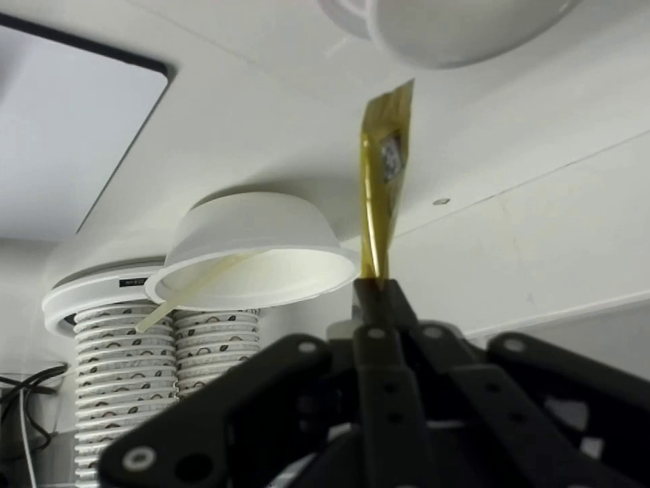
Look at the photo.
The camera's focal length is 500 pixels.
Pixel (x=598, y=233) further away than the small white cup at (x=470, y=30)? Yes.
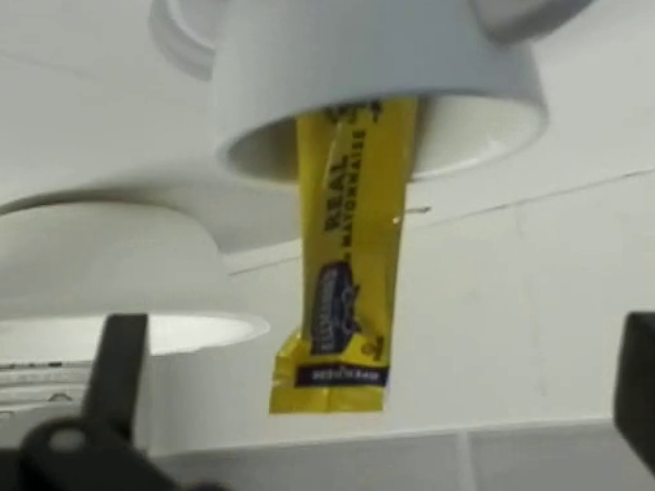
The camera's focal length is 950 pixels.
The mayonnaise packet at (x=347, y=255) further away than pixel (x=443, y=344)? No.
